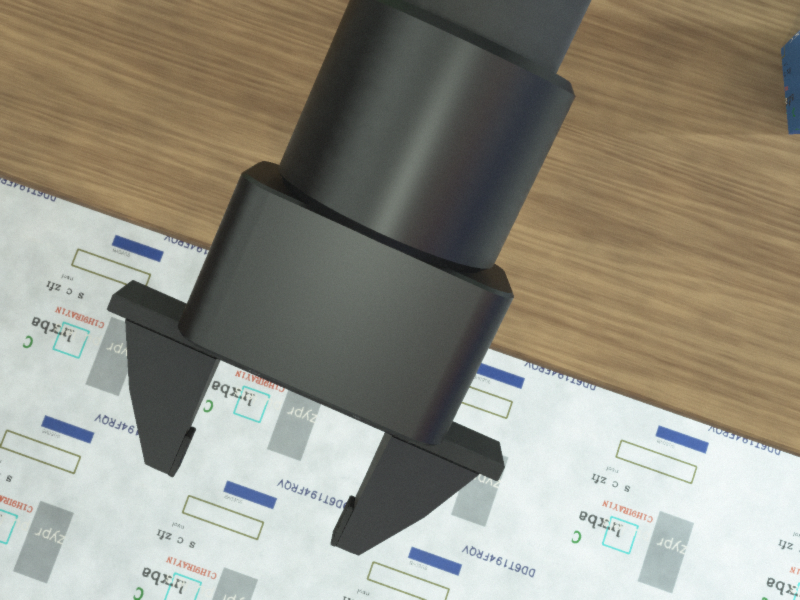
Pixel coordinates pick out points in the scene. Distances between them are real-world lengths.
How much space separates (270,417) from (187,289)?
0.224 meters

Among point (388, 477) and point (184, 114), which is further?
point (184, 114)

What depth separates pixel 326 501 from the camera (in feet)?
4.902

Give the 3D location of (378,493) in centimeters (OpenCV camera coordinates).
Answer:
(-0.7, 6.2, 33.6)

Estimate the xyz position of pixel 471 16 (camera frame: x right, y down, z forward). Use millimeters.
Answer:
(19, -77, 283)

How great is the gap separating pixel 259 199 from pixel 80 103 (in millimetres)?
500

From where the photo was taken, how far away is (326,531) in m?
1.489

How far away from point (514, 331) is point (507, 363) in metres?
0.798

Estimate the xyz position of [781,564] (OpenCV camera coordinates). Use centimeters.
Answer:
(54.3, 37.7, 148.6)

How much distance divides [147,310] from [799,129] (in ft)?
1.836

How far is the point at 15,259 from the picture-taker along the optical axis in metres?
1.534

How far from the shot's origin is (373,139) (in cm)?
28.4

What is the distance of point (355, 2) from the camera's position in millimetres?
296

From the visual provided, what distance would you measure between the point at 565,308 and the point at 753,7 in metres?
0.261

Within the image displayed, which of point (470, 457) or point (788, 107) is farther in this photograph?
point (788, 107)

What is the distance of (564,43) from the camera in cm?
30.1

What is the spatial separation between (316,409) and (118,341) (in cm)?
30.6

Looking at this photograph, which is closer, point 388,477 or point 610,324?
point 388,477

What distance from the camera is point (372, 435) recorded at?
1.506m

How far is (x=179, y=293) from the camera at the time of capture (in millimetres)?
1529

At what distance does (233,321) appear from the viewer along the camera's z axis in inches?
12.00
